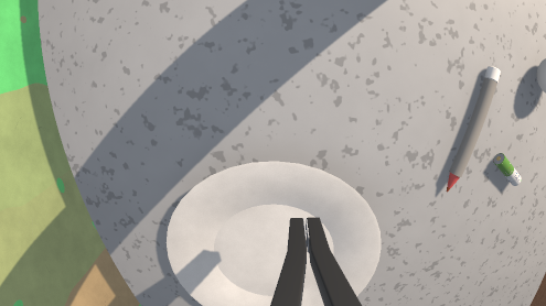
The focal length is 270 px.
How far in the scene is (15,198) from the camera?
23.3 cm

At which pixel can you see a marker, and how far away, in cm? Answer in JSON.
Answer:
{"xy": [474, 126], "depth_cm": 19.7}

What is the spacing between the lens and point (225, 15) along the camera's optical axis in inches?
7.34

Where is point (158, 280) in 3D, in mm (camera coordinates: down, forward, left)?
(141, 265, 129)

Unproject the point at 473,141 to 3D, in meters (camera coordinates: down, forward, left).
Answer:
(-0.009, 0.200, -0.179)

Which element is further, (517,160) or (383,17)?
(517,160)

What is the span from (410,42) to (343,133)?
95 millimetres

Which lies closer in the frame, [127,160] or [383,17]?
[383,17]

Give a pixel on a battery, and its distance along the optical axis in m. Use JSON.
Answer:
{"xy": [507, 168], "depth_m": 0.208}

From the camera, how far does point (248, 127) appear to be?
0.213 metres

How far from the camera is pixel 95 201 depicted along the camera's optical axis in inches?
9.32

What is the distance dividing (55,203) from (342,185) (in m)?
0.382

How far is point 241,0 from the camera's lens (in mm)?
183

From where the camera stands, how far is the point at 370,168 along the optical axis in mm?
223

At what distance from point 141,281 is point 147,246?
0.193 feet

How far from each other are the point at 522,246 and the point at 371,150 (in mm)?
308

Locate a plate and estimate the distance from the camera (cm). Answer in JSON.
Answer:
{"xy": [252, 233], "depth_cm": 23.8}

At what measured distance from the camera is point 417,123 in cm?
21.0

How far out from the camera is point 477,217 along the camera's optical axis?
24.1 cm
